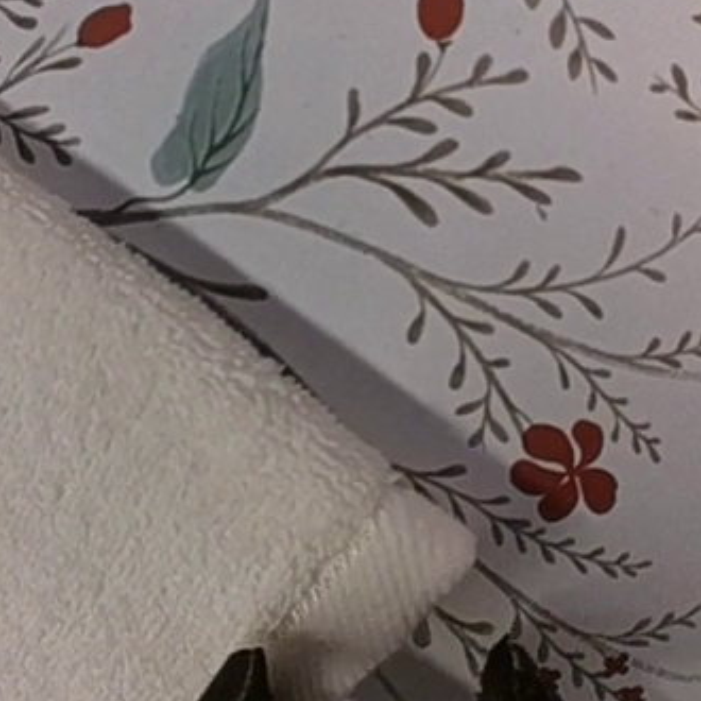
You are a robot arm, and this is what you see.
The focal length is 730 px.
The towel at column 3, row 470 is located 6.4 centimetres from the end effector's fingertips.
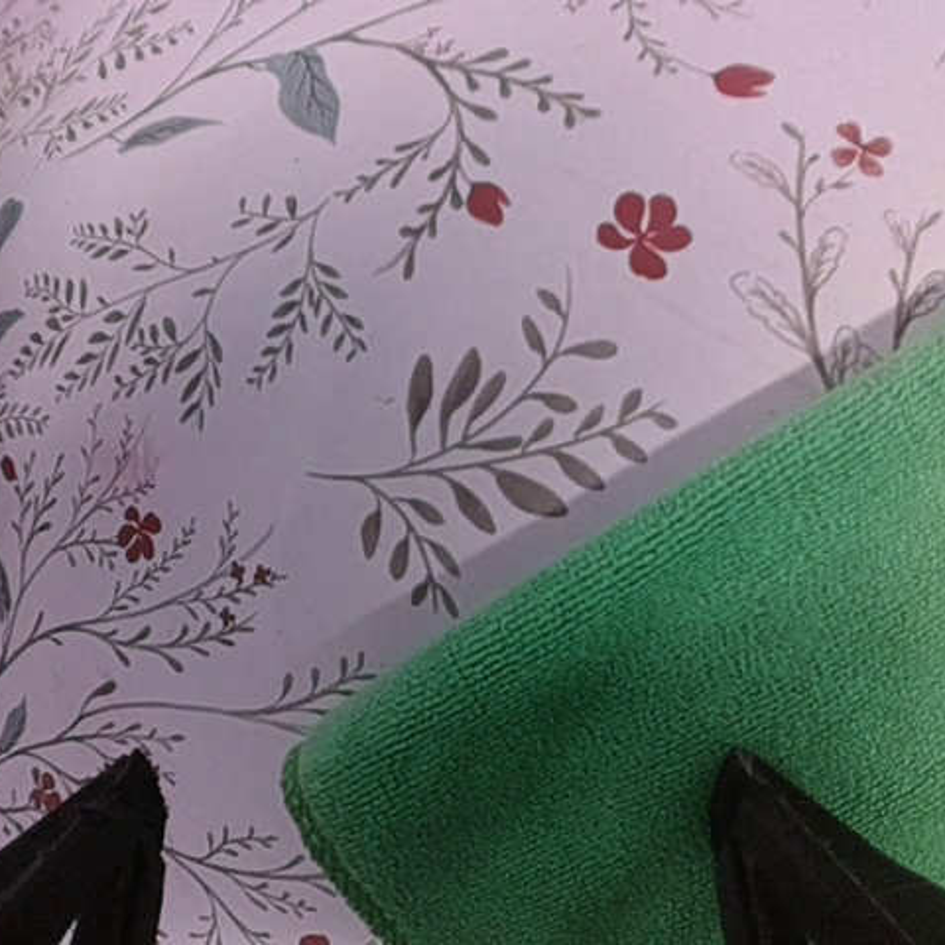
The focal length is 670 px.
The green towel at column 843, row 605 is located 6.8 centimetres from the end effector's fingertips.
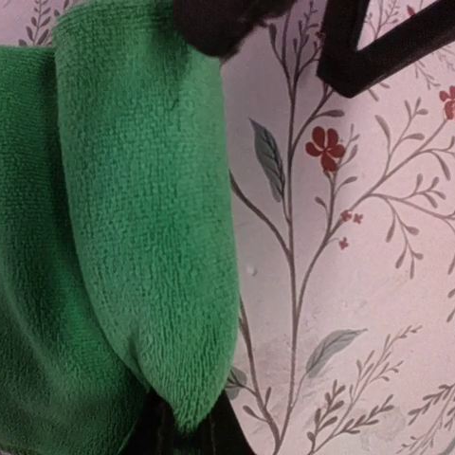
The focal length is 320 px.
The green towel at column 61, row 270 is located 5.3 centimetres from the end effector's fingertips.
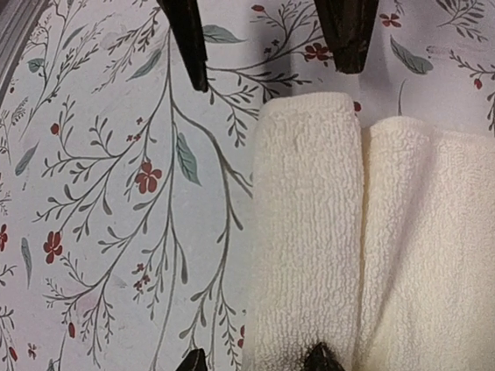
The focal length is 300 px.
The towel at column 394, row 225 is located 6.4 centimetres from the end effector's fingertips.
